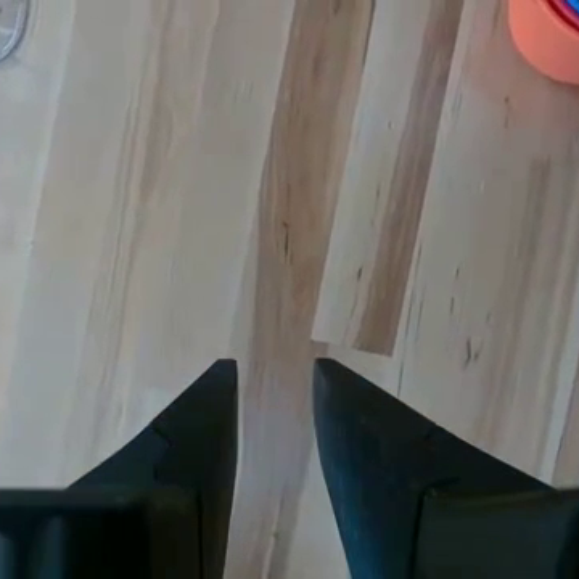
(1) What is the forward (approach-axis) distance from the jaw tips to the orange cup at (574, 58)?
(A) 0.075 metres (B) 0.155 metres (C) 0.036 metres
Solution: (B)
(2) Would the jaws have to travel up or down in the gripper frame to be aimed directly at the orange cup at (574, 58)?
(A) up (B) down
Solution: (A)
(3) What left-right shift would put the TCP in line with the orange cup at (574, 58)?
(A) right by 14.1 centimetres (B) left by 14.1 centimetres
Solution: (A)
